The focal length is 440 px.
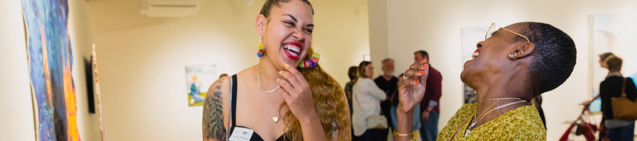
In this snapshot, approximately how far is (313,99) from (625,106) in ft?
15.0

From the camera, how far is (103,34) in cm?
858

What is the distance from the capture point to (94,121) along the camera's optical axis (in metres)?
4.24

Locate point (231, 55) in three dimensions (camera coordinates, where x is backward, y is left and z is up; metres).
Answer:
(-9.48, 1.90, 0.32)

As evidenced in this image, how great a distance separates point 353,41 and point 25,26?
9.38m

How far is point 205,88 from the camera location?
30.8 ft

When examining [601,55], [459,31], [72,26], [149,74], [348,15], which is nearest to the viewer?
[72,26]

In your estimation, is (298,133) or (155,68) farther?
(155,68)

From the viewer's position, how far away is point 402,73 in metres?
6.06

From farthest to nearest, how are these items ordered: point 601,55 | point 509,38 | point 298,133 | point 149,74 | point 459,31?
point 149,74, point 459,31, point 601,55, point 298,133, point 509,38

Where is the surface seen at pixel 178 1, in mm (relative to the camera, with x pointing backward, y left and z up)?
(-6633, 2140, 1049)

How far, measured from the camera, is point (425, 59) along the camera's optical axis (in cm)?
161

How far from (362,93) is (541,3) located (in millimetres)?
3490

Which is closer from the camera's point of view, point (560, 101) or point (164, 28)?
point (560, 101)

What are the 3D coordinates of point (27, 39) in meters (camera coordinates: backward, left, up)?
(-1.60, 1.07, 0.11)

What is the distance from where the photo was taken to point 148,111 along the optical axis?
29.5 ft

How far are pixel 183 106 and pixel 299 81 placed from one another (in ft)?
27.0

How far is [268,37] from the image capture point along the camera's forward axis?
5.52ft

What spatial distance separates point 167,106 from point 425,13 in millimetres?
5733

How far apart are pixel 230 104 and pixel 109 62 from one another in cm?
795

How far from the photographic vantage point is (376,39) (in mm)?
6433

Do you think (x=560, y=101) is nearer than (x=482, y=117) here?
No

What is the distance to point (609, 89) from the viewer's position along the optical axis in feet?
16.2
